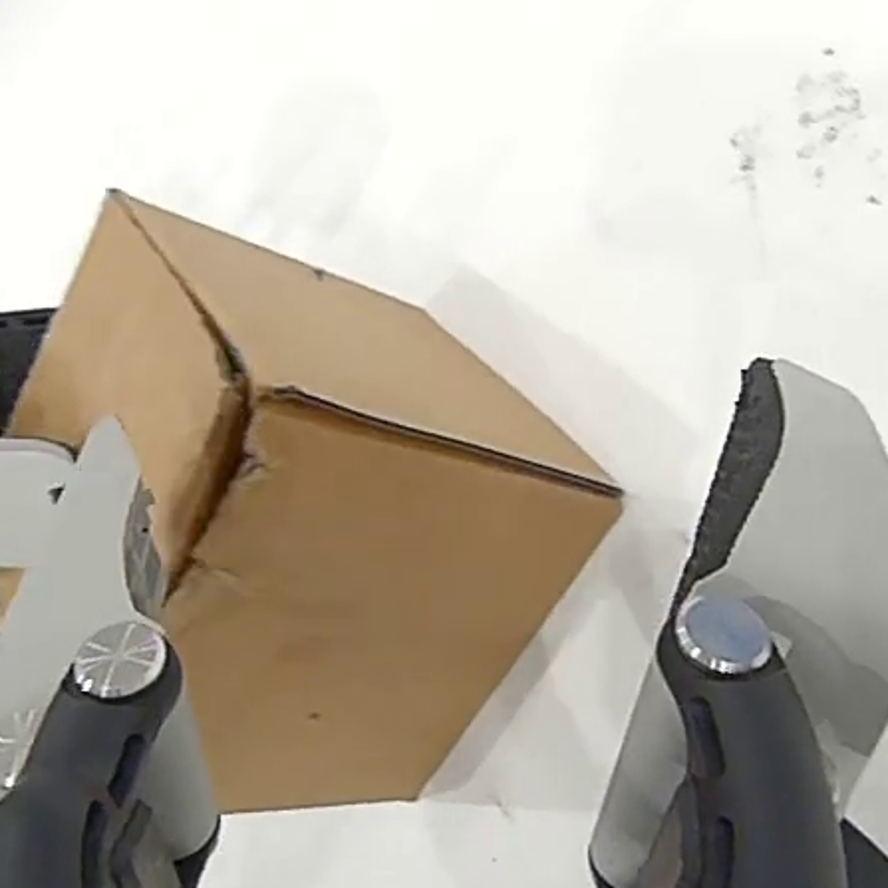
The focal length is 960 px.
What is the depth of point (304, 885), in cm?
21.7
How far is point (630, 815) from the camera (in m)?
0.083
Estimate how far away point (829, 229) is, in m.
0.153
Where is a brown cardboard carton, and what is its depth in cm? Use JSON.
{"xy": [366, 525], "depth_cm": 14.9}
